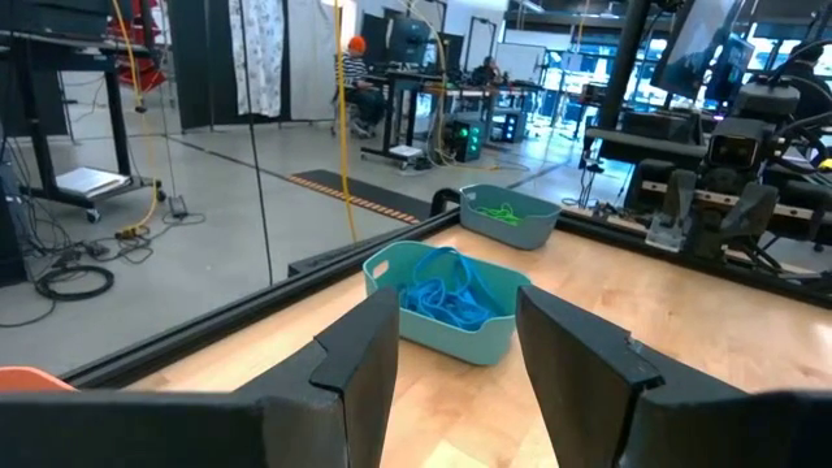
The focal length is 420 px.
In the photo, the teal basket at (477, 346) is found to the right of the gripper.
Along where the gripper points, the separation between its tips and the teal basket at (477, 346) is 21.3 cm.
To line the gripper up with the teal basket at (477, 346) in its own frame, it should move 3.9 cm right and 15.6 cm down.
